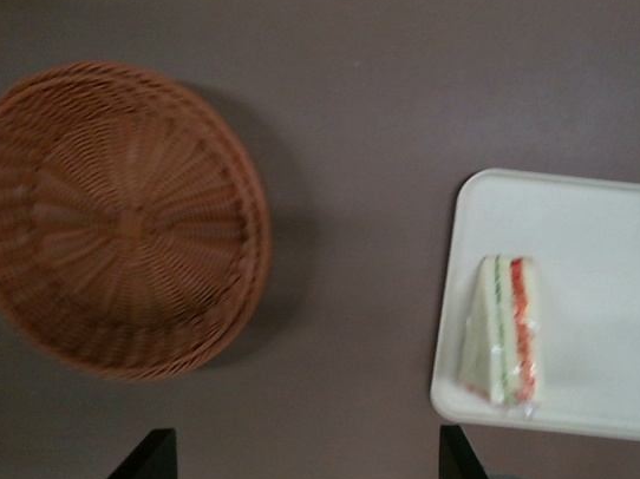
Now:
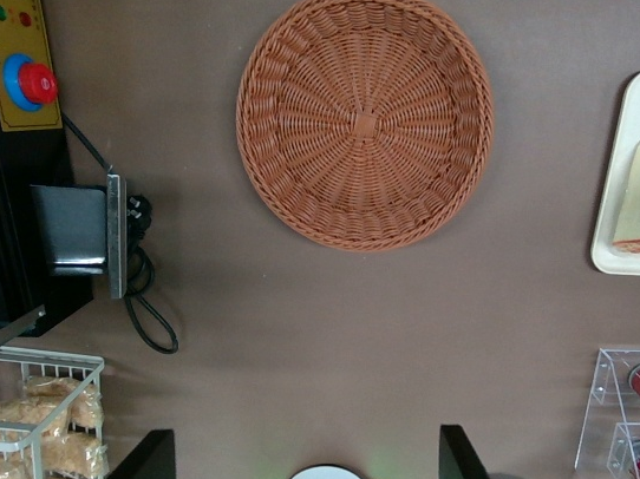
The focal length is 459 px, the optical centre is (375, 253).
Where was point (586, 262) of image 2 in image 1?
[427, 401]
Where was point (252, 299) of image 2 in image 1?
[18, 421]
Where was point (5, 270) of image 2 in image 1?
out of view
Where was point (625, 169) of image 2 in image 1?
[468, 290]
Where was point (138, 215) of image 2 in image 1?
out of view
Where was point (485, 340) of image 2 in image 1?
out of view
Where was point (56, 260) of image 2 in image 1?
out of view
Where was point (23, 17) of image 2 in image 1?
out of view
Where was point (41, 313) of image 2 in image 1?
out of view
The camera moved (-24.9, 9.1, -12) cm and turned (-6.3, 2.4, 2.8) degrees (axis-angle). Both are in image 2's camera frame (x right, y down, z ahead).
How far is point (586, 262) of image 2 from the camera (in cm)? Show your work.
Same point in image 1: (427, 401)
Lens distortion: small
Without the rotation = (427, 401) rotated by (6.3, -2.4, -2.8) degrees = (412, 344)
Parallax in x = 412 - 586 = -174 px
Pixels from centre = 412 - 375 = 37 px
Depth = (focal length × move right - pixels from centre × move ahead) / parallax = (459 × (-24.9) - 37 × (-12)) / (-174) = (-11429.1 - (-444)) / (-174) = -10985.1 / (-174) = 63.1 cm
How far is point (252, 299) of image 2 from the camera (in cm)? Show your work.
Same point in image 1: (18, 421)
Lens distortion: small
Without the rotation = (18, 421) rotated by (6.3, -2.4, -2.8) degrees = (7, 388)
Parallax in x = 7 - 252 = -245 px
Pixels from centre = 7 - 375 = -368 px
Depth = (focal length × move right - pixels from centre × move ahead) / parallax = (459 × (-24.9) - (-368) × (-12)) / (-245) = (-11429.1 - 4416) / (-245) = -15845.1 / (-245) = 64.7 cm
